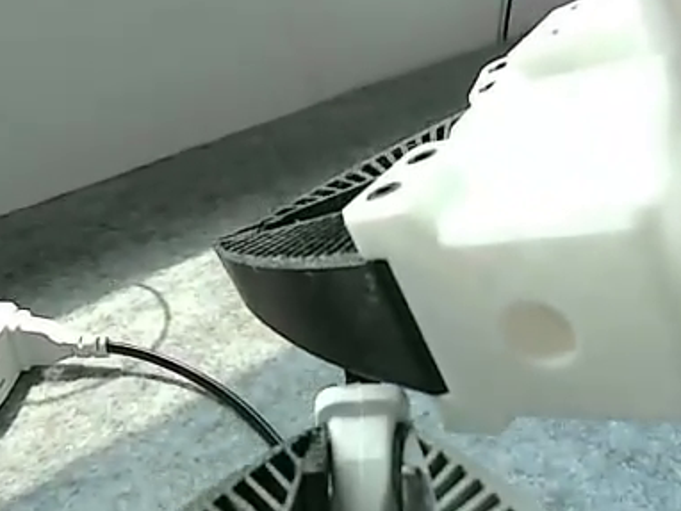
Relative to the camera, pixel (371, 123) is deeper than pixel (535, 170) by 45.7 centimeters.
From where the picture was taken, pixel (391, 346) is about 11.9 centimeters away.
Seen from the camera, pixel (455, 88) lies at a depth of 60.9 centimeters.
